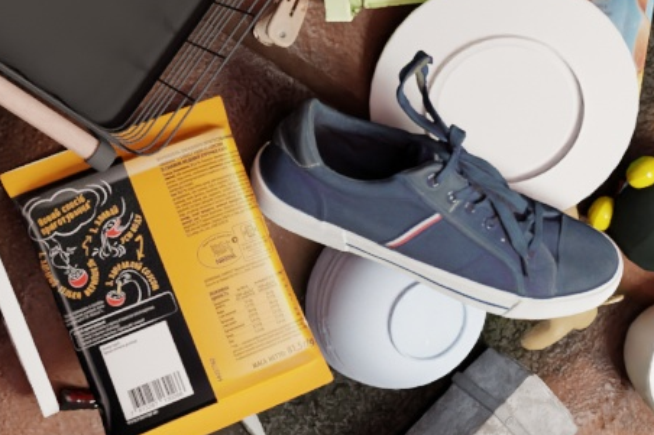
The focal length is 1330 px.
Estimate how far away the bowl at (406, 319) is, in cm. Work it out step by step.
Edges: (308, 279), (469, 354)
Real size ≈ 14.0 cm
Size in pixels = sqrt((469 - 308)^2 + (354 - 279)^2) = 178 px
Depth = focal length * real size / size in pixels = 1330 * 14.0 / 178 = 104.6 cm
